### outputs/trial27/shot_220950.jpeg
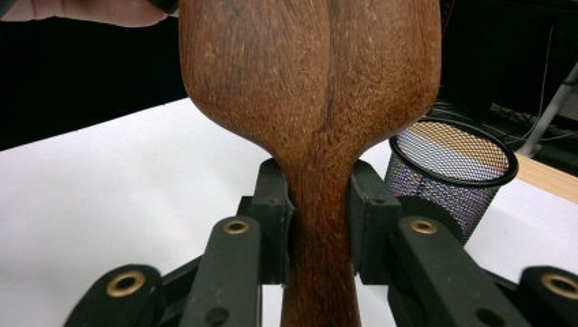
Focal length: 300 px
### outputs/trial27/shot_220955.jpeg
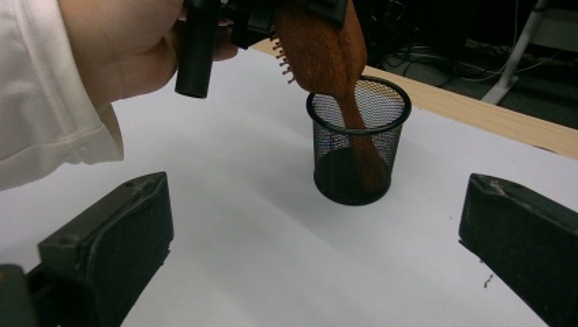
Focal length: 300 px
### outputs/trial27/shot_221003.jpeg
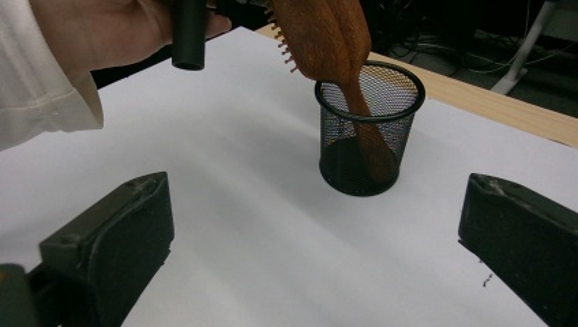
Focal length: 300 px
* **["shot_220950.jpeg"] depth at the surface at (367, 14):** 0.078 meters
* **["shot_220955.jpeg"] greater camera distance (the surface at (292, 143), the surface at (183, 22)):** the surface at (292, 143)
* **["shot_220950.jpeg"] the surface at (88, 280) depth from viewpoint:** 0.237 meters
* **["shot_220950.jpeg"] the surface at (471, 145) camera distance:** 0.246 meters
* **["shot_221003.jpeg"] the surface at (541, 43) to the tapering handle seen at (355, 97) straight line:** 1.859 meters
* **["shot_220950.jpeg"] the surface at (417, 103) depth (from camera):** 0.083 meters
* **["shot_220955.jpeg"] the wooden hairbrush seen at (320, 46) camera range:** 0.243 meters
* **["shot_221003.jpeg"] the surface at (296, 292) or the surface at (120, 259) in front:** the surface at (120, 259)
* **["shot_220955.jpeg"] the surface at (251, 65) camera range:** 0.540 meters
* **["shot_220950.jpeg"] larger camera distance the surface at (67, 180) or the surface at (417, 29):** the surface at (67, 180)
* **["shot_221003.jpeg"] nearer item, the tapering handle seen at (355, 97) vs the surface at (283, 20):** the surface at (283, 20)
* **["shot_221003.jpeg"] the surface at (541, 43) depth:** 1.521 meters
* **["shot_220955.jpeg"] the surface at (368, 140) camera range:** 0.240 meters
